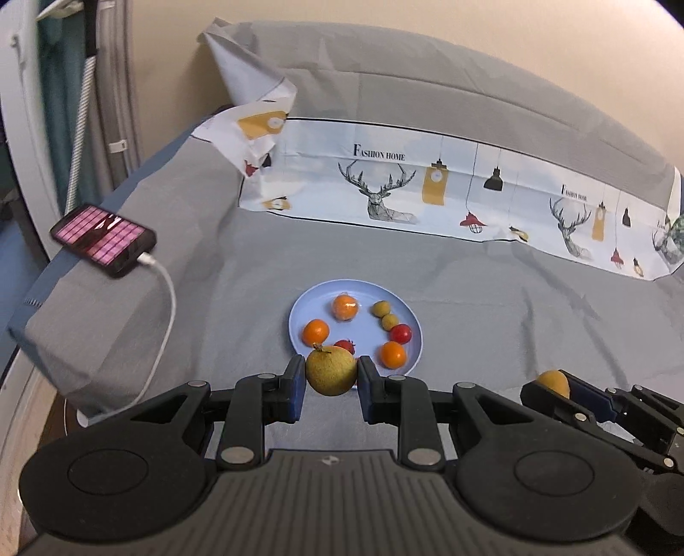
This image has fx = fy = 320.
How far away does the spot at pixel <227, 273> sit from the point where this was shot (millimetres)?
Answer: 515 millimetres.
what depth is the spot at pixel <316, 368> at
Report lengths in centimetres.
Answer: 13.2 centimetres.
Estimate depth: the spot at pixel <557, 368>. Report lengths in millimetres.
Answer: 449 millimetres.
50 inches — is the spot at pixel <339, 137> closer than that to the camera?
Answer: Yes.
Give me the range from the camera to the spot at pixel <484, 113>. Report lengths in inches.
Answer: 25.0 inches.
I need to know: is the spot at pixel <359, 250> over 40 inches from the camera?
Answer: No.
